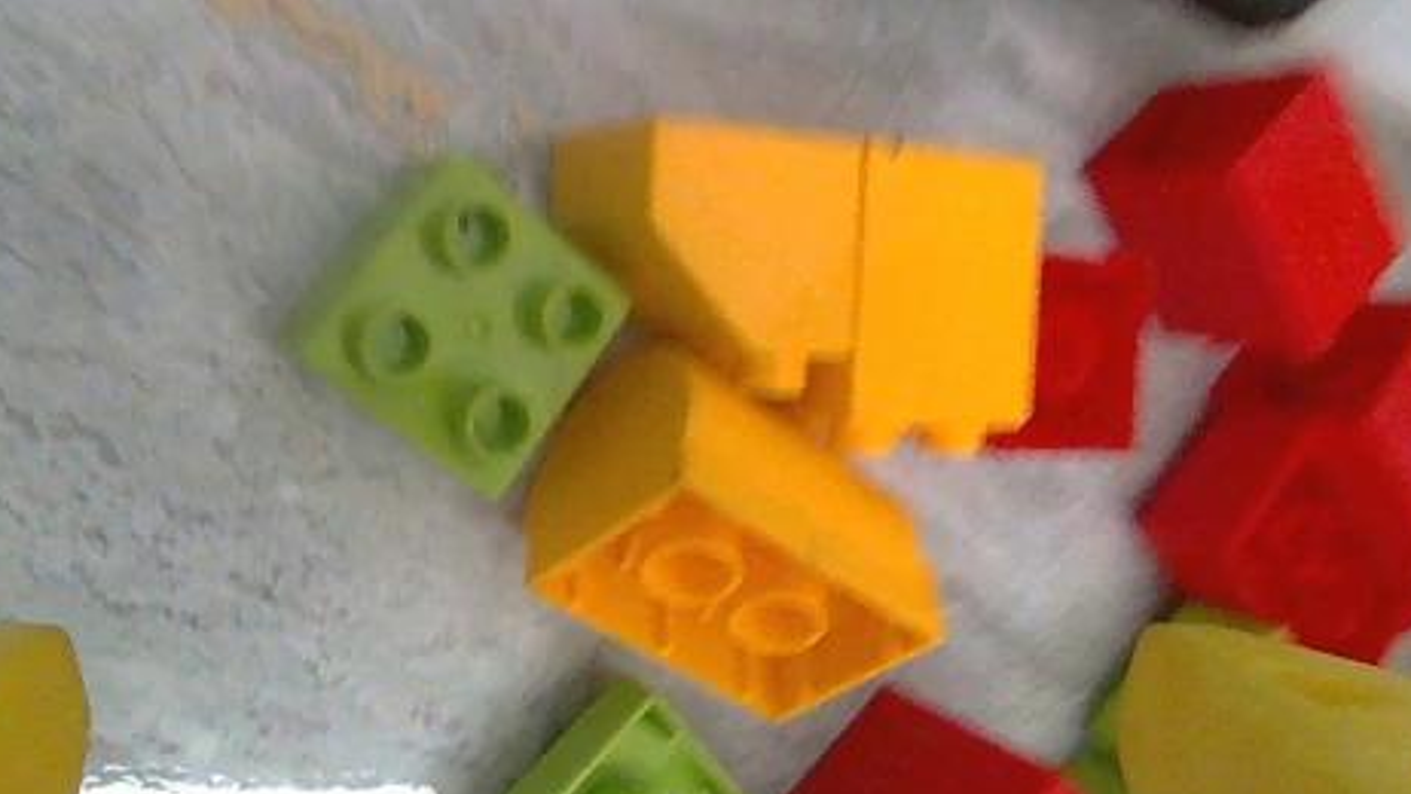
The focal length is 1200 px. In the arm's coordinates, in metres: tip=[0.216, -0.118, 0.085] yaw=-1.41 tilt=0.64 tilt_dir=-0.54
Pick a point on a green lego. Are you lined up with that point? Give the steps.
Green lego: at (465, 316)
Spot straight below the gripper: (358, 519)
Offset right in the picture ≈ 0.009 m
Offset up in the picture ≈ 0.028 m
Picture right, in the arm's axes = (cos(yaw), sin(yaw)) = (cos(-1.41), sin(-1.41)) = (0.160, -0.987)
Picture up, in the arm's axes = (-sin(yaw), cos(yaw)) = (0.987, 0.160)
Move = offset right × picture right + offset up × picture up = 0.009 × (0.160, -0.987) + 0.028 × (0.987, 0.160) = (0.029, -0.004) m
Goal = tip + move = (0.216, -0.118) + (0.029, -0.004) = (0.245, -0.122) m
Length of the move = √(0.029² + (-0.004)²) = 0.029 m
Lined up (within 0.02 m)? 0.029 ≥ 0.02, so no
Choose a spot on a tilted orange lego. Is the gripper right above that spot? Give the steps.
Tilted orange lego: at (731, 542)
Spot straight below the gripper: (358, 519)
Offset right in the picture ≈ 0.041 m
Offset up in the picture ≈ -0.002 m
Picture right, in the arm's axes = (cos(yaw), sin(yaw)) = (cos(-1.41), sin(-1.41)) = (0.160, -0.987)
Picture up, in the arm's axes = (-sin(yaw), cos(yaw)) = (0.987, 0.160)
Move = offset right × picture right + offset up × picture up = 0.041 × (0.160, -0.987) + (-0.002) × (0.987, 0.160) = (0.005, -0.041) m
Goal = tip + move = (0.216, -0.118) + (0.005, -0.041) = (0.221, -0.159) m
Length of the move = √(0.005² + (-0.041)²) = 0.041 m
Lined up (within 0.02 m)? 0.041 ≥ 0.02, so no
